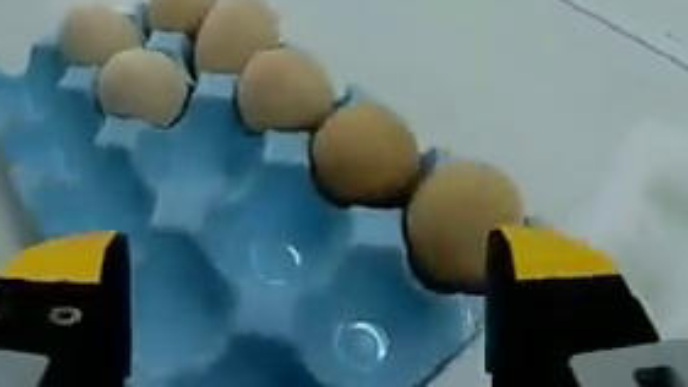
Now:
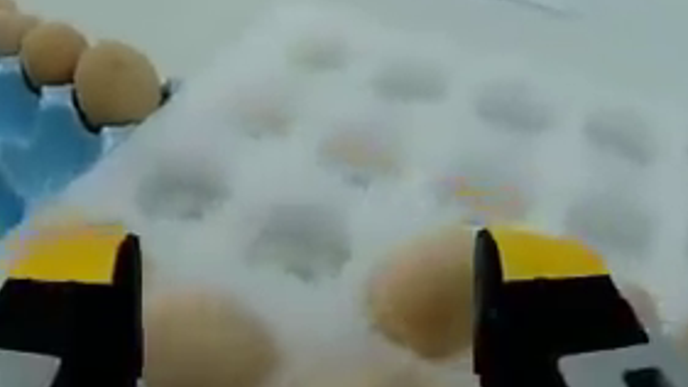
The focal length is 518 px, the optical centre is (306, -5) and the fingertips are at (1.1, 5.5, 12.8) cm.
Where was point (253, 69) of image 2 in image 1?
[624, 216]
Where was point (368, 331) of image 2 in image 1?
out of view
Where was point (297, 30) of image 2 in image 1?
[655, 162]
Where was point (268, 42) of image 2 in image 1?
[630, 176]
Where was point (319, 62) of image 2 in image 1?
out of view
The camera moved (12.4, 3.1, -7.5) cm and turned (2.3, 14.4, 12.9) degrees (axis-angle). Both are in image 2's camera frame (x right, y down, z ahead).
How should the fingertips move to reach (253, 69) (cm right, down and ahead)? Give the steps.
In image 1: (624, 216)
Lens distortion: too large to triangulate
Estimated depth ≈ 25.9 cm
Right of the camera = (x − centre x) × depth ÷ focal length = (253 − 306) × 25.9 ÷ 518 = -2.6 cm
Down from the camera = (y − centre y) × depth ÷ focal length = (69 − (-5)) × 25.9 ÷ 518 = 3.7 cm
From the fingertips = (right, down, depth) − fingertips = (-2.6, 3.7, 25.9) − (1.1, 5.5, 12.8) = (-3.7, -1.8, 13.1) cm
If I closed now, would that point be between the fingertips? no
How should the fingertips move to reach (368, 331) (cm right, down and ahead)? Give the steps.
In image 1: out of view, so can't triangulate
Estimated depth ≈ 13.4 cm
Right of the camera ≈ 1.9 cm
Down from the camera ≈ 10.3 cm
From the fingertips = (right, down, depth) − fingertips = (1.9, 10.3, 13.4) − (1.1, 5.5, 12.8) = (0.8, 4.8, 0.6) cm
If I closed now, would that point be between the fingertips? no
